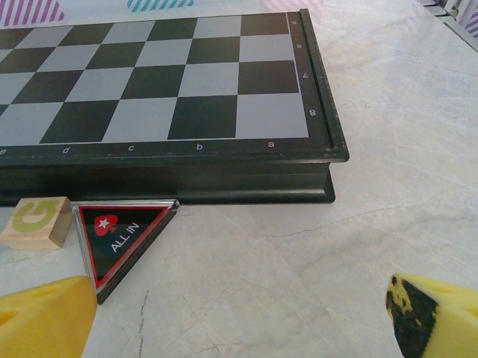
Tell me how to nudge the arm so it's aiming right at the chequered board at pixel column 205, row 77. I need it in millimeters.
You point straight at the chequered board at pixel column 205, row 77 after moving 24mm to the left and 46mm up.
The small wooden block: how far in front of the fingers, along the direction the hand points, in millimeters?
Projected onto the approach axis, the distance from the fingertips to the small wooden block comes to 73mm.
left or right of the jaws: the small wooden block
Relative to the gripper, the small wooden block is on the left.
How much more forward travel do the fingers need to be level with the chequered board at pixel column 205, row 77, in millimeters?
The forward offset of the chequered board at pixel column 205, row 77 from the gripper's fingertips along the tool axis is 148mm.
